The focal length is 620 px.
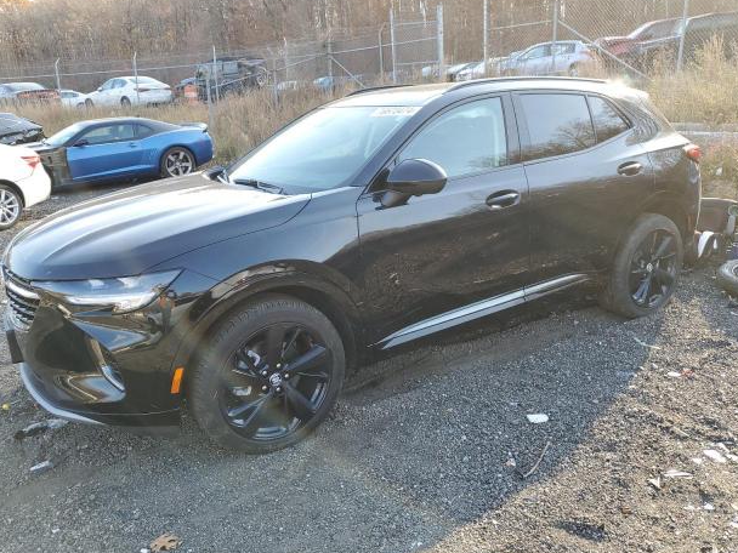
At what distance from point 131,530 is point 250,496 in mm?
510

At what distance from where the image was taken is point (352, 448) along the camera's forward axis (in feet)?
10.3

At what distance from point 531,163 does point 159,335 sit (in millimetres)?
2395

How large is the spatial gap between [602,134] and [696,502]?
2486 millimetres

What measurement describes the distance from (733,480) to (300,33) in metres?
38.6

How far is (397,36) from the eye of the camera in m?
18.1

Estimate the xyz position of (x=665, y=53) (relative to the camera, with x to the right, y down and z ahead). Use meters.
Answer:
(5.87, -4.41, 12.25)

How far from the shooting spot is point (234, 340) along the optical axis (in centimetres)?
281

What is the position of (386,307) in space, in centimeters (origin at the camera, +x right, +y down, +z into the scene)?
(9, 16, 329)

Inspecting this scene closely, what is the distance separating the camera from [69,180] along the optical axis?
11.2 metres

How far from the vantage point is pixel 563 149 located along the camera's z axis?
13.0 ft

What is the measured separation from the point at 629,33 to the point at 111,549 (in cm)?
1771

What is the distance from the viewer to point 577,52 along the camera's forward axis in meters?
14.3

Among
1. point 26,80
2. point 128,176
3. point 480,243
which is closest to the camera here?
point 480,243

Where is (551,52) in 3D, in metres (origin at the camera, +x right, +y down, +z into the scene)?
(4.30, -5.28, 14.57)

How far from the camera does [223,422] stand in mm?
2891

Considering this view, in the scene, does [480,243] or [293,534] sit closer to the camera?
[293,534]

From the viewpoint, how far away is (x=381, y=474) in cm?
292

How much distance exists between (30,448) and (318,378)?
155 centimetres

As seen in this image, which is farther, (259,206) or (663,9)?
(663,9)

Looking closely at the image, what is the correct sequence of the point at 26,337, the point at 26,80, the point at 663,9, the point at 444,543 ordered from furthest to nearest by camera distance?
the point at 26,80 > the point at 663,9 > the point at 26,337 > the point at 444,543

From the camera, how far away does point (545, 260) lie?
3895 mm
